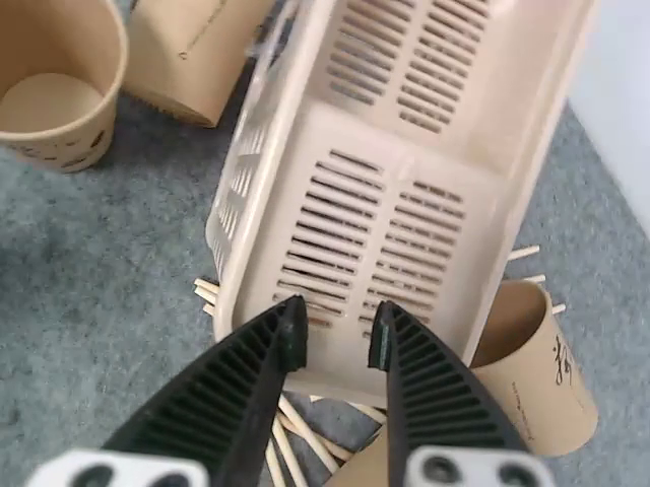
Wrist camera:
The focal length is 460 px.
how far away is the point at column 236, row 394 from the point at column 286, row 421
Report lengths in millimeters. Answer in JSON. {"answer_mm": 181}
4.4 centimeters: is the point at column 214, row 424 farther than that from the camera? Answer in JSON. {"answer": true}
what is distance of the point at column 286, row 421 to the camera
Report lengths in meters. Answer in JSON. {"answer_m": 0.261}
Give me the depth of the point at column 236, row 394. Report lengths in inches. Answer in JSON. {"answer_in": 3.7}
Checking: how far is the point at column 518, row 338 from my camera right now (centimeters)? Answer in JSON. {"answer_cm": 27.8}
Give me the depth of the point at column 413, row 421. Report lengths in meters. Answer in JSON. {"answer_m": 0.088}
